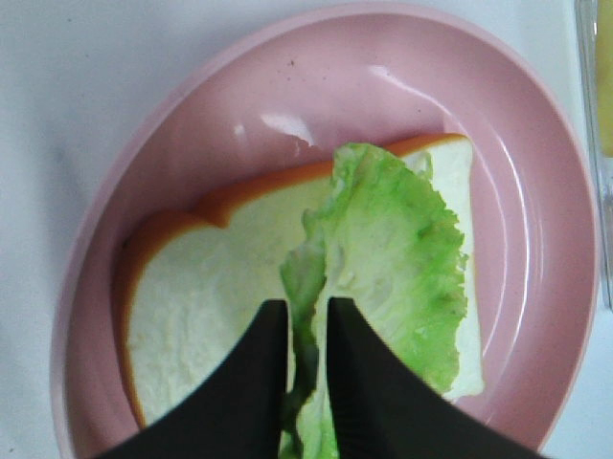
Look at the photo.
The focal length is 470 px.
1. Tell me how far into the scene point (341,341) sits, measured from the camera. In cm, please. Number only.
9.5
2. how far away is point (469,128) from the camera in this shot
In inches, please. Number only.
7.5
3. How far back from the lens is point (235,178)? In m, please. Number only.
0.156
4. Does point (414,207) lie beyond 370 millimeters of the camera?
nope
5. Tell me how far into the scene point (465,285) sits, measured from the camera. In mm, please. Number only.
182
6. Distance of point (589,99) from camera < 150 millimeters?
nope
